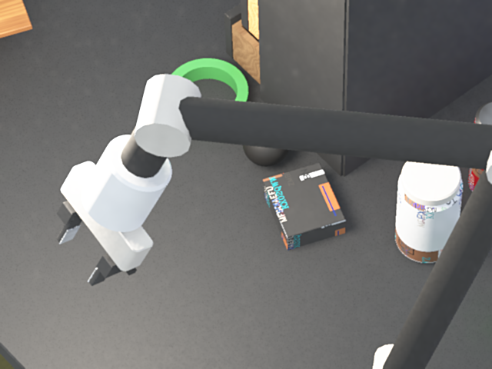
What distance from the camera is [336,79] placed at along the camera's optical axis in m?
2.385

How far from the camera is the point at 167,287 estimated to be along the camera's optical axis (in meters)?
2.444

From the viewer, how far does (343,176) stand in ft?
8.291

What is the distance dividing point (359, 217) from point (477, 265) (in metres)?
0.525

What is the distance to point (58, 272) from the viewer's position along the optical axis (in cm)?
246.0

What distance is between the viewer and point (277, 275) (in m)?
2.450

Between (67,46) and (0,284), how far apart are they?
35.5 cm

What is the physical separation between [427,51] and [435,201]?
8.00 inches

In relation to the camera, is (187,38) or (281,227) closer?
(281,227)

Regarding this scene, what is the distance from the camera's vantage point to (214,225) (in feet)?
8.174

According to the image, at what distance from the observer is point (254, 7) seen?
248.7 cm

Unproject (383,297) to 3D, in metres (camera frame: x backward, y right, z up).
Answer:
(-2.430, 0.159, -0.130)

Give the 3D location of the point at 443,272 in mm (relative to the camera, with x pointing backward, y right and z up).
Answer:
(-1999, 187, -83)

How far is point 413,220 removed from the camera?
2384 millimetres

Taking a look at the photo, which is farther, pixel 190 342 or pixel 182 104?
pixel 190 342

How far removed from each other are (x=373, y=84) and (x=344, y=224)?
17.0 centimetres

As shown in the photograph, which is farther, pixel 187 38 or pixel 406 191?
pixel 187 38
